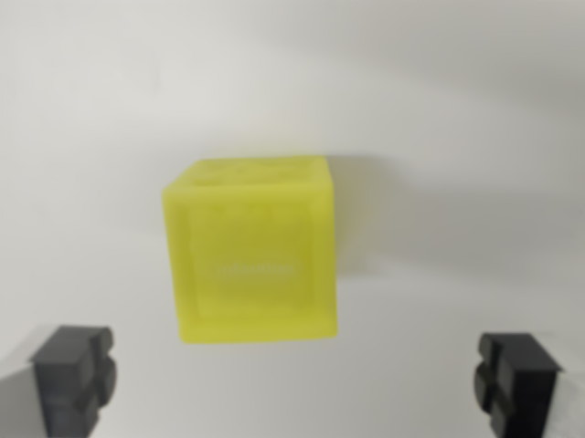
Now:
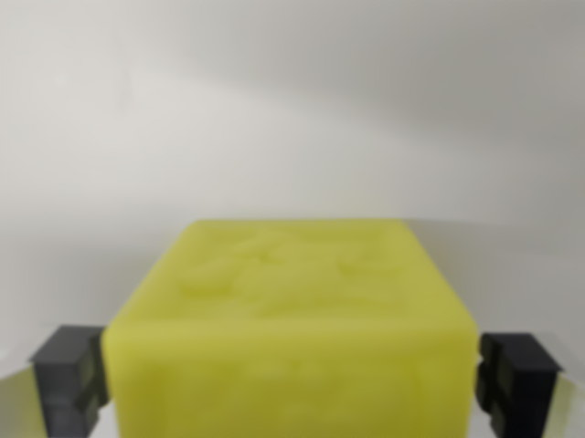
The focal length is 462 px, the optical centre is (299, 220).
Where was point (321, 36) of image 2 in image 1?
[265, 48]
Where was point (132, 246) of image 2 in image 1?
[158, 177]
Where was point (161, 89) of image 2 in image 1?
[174, 81]
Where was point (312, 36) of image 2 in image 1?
[259, 48]
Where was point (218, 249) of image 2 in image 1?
[209, 169]
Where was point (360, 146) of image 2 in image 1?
[292, 112]
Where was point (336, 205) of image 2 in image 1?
[280, 149]
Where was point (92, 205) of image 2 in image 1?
[135, 152]
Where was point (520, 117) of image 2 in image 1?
[384, 92]
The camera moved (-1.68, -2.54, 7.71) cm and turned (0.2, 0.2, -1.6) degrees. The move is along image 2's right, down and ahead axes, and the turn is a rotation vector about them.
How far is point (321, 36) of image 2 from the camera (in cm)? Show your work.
Same point in image 1: (265, 48)
Lens distortion: small
Without the rotation = (265, 48) rotated by (-0.2, -0.2, 1.6) degrees = (268, 49)
Parallax in x = 268 - 321 = -53 px
Pixels from centre = 268 - 299 = -31 px
Depth = (focal length * move right - pixels from centre * move ahead) / parallax = (462 * (-1.68) - (-31) * 7.71) / (-53) = (-776.16 - (-239.01)) / (-53) = -537.15 / (-53) = 10.1 cm
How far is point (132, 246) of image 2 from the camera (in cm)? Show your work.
Same point in image 1: (158, 177)
Lens distortion: small
Without the rotation = (158, 177) rotated by (-0.2, -0.2, 1.6) degrees = (158, 175)
Parallax in y = 175 - 246 = -71 px
Pixels from centre = 175 - 220 = -45 px
Depth = (focal length * move down - pixels from centre * move ahead) / parallax = (462 * (-2.54) - (-45) * 7.71) / (-71) = (-1173.48 - (-346.95)) / (-71) = -826.53 / (-71) = 11.6 cm
